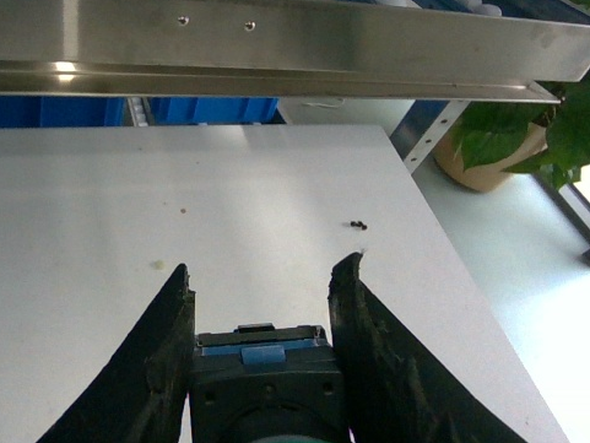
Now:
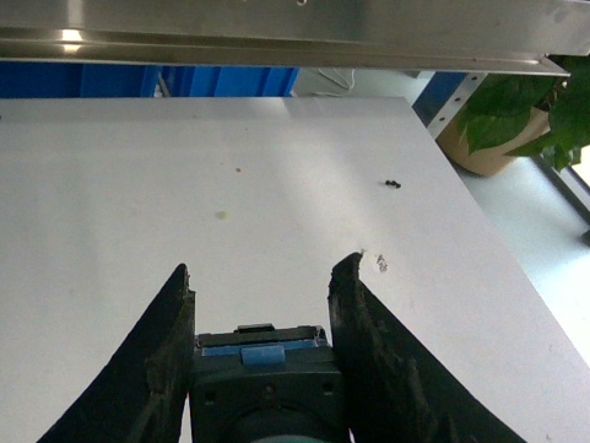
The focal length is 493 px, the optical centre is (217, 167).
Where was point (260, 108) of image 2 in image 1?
[216, 138]
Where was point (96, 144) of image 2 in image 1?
[23, 182]
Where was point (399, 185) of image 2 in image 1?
[365, 227]
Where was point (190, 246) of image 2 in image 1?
[119, 301]
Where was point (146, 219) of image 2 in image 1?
[70, 270]
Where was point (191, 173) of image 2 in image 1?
[129, 215]
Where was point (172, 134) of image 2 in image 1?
[112, 169]
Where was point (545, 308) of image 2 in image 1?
[522, 370]
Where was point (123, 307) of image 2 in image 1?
[28, 379]
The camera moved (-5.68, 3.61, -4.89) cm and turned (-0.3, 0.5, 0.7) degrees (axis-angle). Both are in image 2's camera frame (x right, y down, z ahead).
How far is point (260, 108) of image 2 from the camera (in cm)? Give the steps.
Same point in image 1: (216, 138)
Lens distortion: small
With the camera's turn undone = (216, 138) rotated by (0.3, -0.5, -0.7) degrees = (211, 135)
Disparity in x = 211 − 260 = -49 px
Pixels from centre = 211 − 217 = -6 px
Depth = (focal length × move right − pixels from centre × move ahead) ÷ disparity = (493 × (-5.68) − (-6) × (-4.89)) ÷ (-49) = (-2800.24 − 29.34) ÷ (-49) = -2829.58 ÷ (-49) = 57.7 cm
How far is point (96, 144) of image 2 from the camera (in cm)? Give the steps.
Same point in image 1: (23, 182)
Lens distortion: small
With the camera's turn undone = (23, 182) rotated by (0.3, -0.5, -0.7) degrees = (18, 182)
Disparity in x = 18 − 96 = -78 px
Pixels from centre = 18 − 217 = -199 px
Depth = (focal length × move right − pixels from centre × move ahead) ÷ disparity = (493 × (-5.68) − (-199) × (-4.89)) ÷ (-78) = (-2800.24 − 973.11) ÷ (-78) = -3773.35 ÷ (-78) = 48.4 cm
